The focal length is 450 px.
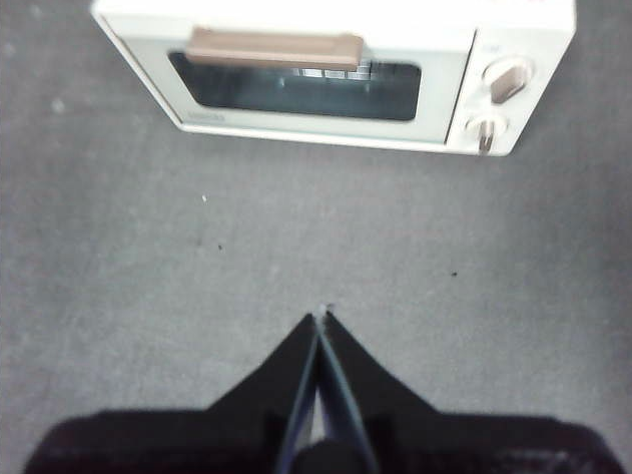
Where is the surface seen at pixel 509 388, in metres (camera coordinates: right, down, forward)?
(0.176, 0.138, 0.411)

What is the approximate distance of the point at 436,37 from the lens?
31.9 cm

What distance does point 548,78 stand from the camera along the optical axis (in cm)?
34.0

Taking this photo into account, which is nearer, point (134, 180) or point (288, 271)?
point (288, 271)

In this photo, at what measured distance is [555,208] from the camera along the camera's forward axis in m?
0.458

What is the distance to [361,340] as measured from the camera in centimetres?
44.0

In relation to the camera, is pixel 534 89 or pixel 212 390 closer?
pixel 534 89

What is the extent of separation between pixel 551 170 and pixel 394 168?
0.532 ft

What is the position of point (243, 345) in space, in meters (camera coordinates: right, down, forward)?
(-0.072, 0.108, 0.452)

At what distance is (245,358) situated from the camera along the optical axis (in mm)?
447

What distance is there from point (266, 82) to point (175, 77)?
86 millimetres

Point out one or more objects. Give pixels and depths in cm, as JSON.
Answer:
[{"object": "oven", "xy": [334, 67], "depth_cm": 33.1}, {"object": "grey table", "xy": [144, 257], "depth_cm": 49.3}]

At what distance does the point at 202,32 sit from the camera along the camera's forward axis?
0.345 meters

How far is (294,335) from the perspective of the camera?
0.112m

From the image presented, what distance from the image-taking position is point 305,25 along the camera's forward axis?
32.8cm

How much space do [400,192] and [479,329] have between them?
160 millimetres

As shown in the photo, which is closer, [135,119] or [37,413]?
[37,413]

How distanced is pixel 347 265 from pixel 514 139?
0.201 meters
